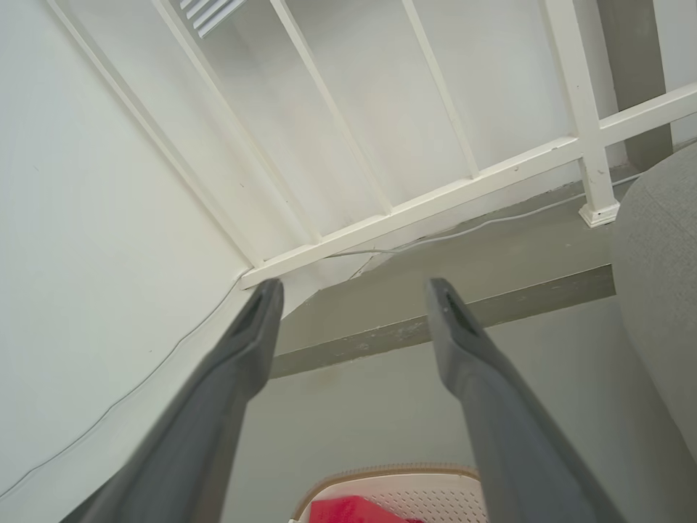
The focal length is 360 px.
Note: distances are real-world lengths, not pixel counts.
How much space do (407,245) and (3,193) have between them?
914mm

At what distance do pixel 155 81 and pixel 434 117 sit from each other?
25.43 inches

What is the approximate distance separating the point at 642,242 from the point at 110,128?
3.023 ft

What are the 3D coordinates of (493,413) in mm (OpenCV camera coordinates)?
(27, 29, 67)

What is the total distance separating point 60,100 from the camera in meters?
0.678

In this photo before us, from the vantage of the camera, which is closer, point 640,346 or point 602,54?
point 640,346

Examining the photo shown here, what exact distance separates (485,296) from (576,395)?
22.0 cm

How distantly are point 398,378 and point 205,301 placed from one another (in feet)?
1.718

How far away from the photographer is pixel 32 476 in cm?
76.2

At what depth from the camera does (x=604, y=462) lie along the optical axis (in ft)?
1.431

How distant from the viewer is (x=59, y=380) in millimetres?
767

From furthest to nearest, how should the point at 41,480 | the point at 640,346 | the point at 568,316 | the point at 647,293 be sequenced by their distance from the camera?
the point at 41,480
the point at 568,316
the point at 640,346
the point at 647,293

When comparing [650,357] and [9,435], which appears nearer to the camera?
[650,357]

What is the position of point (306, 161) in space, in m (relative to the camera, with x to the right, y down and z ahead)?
(-0.116, -0.280, 0.985)

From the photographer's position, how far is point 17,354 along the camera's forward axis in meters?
0.715

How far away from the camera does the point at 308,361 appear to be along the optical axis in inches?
34.23

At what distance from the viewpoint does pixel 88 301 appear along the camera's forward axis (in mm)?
773

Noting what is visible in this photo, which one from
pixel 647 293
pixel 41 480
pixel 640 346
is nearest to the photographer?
pixel 647 293

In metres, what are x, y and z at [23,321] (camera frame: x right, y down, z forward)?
(-0.684, 0.127, 0.713)

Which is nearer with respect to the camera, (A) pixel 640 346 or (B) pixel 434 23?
(A) pixel 640 346

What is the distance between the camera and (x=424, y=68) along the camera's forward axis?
812mm

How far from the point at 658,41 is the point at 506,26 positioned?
0.281 meters

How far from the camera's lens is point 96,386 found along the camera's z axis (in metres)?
0.810
